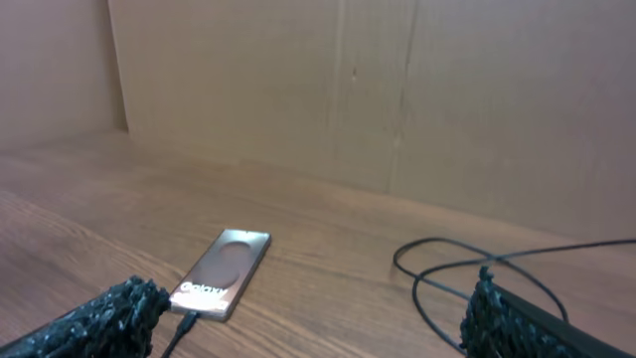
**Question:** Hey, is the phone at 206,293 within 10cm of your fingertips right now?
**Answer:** No.

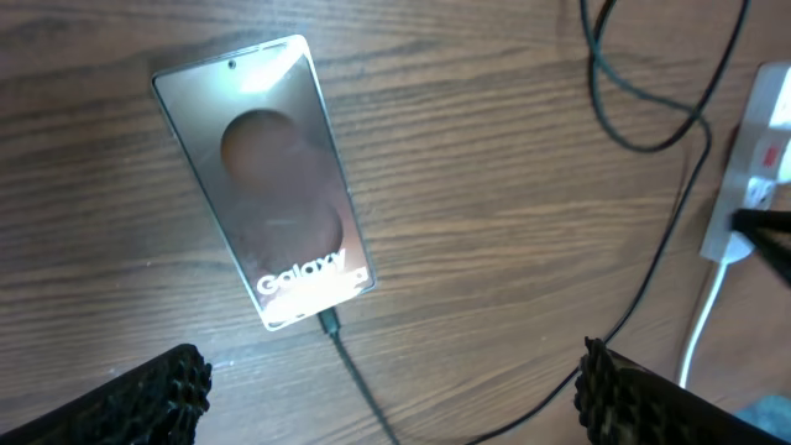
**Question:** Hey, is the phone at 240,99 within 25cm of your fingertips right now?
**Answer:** Yes.

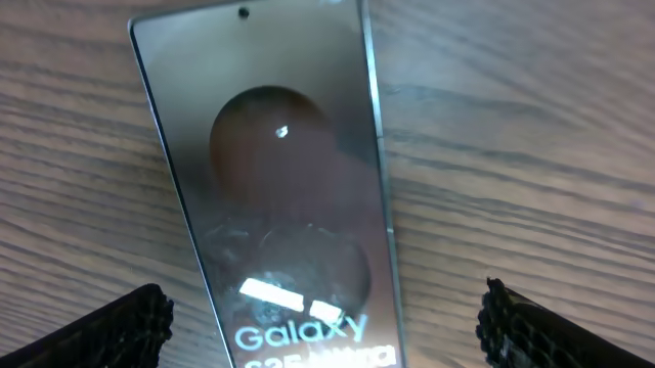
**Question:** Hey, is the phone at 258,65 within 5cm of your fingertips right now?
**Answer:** No.

